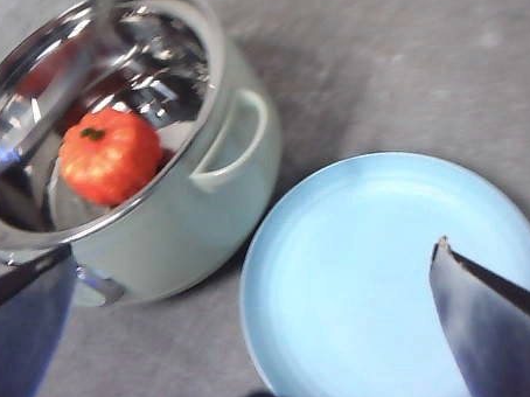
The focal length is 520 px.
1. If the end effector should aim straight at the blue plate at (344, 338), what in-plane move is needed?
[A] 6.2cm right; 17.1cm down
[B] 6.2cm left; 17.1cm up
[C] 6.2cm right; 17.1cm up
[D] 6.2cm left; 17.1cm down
[A] 6.2cm right; 17.1cm down
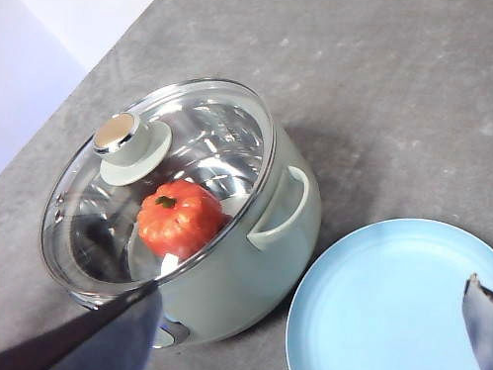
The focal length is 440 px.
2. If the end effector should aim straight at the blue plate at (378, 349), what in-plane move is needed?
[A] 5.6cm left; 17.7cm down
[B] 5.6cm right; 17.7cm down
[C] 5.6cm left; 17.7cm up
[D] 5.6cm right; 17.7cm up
[B] 5.6cm right; 17.7cm down
